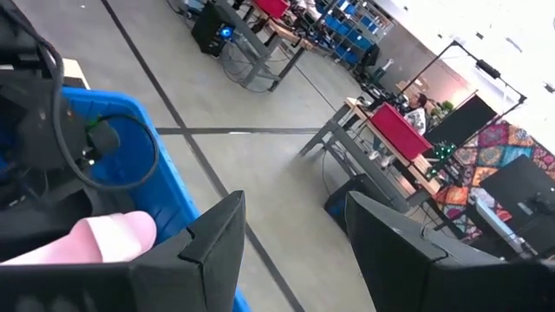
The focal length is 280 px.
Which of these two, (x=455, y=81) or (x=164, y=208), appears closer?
(x=164, y=208)

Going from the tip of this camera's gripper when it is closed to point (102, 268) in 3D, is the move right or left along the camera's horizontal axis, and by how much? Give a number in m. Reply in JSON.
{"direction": "left", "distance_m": 0.032}

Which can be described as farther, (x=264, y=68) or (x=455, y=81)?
(x=455, y=81)

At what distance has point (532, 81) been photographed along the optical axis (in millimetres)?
3918

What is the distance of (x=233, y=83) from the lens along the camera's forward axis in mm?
3566

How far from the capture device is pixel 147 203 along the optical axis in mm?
560

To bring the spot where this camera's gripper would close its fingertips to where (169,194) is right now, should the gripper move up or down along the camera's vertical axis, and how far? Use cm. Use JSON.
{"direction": "down", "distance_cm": 5.7}

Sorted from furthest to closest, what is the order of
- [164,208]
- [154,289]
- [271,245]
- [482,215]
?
[482,215] > [271,245] > [164,208] > [154,289]

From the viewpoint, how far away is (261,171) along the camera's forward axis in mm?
2647

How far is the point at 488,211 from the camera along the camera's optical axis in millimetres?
2541

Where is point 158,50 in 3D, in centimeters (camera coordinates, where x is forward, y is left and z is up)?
(300.1, 124.8, 109.7)

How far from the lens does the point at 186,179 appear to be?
2.003 m

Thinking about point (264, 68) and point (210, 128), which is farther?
point (264, 68)

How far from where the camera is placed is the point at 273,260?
1978 millimetres

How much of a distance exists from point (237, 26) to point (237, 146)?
1.677 m

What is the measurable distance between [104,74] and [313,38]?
248.5 centimetres

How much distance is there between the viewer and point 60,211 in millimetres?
511

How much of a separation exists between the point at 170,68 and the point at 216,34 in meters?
0.861

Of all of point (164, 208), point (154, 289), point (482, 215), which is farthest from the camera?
point (482, 215)

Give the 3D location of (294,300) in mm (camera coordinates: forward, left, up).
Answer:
(1844, -123, -959)

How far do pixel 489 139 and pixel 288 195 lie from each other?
9.619 ft

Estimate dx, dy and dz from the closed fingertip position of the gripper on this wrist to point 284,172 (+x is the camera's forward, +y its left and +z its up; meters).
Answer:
(2.763, -0.074, -0.175)

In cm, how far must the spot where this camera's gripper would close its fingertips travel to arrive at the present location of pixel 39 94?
29.3

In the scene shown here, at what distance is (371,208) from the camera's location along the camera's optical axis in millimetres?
89

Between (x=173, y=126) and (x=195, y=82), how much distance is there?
868 mm

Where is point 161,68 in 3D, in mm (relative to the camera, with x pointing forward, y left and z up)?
(2804, 1131, 851)

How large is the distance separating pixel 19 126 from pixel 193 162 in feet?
6.390
